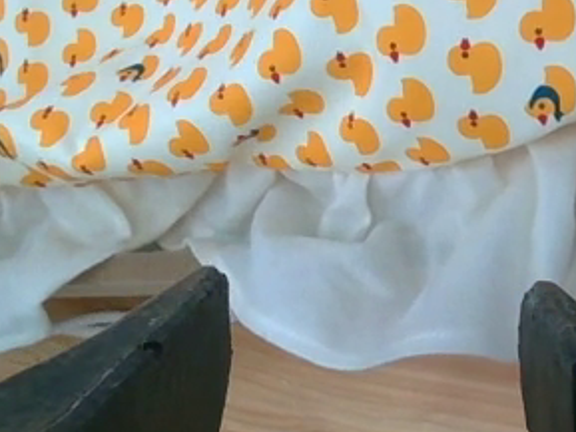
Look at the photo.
Q: Who is nearer to the camera, pixel 297,315 or pixel 537,90?
A: pixel 537,90
Q: Give the depth of pixel 130,162 relative to the camera. (Unit: m)
A: about 0.313m
Q: Depth of pixel 268,32 from the viewer? (Unit: m)
A: about 0.275m
Q: Which is further off, pixel 136,46 or pixel 553,68?
A: pixel 136,46
